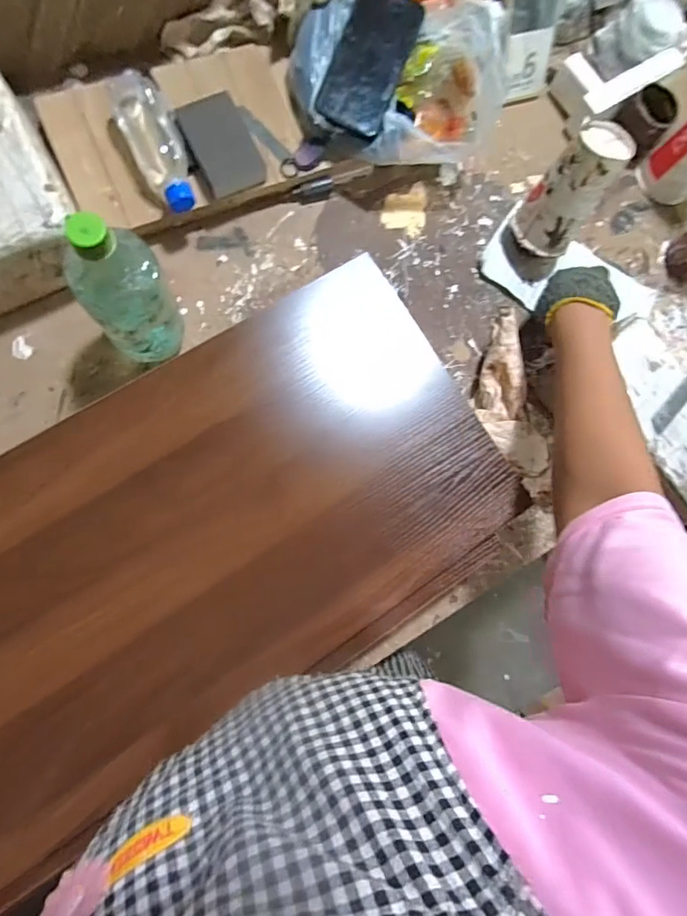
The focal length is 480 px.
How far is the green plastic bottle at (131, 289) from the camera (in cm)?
46.1
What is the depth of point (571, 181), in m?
0.530
